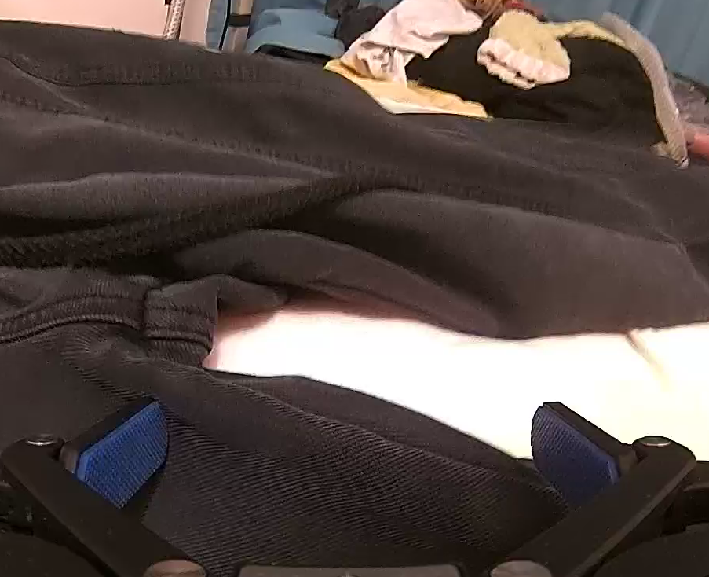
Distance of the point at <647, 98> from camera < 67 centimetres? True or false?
False.
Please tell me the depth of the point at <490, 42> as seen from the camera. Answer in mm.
962 millimetres from the camera.
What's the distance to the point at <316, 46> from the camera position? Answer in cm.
Approximately 110.3 centimetres.
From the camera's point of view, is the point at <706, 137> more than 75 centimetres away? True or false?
True.
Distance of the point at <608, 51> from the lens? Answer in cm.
Its depth is about 99.4 centimetres.
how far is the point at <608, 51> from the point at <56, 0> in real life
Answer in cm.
Looks like 134.9 centimetres.
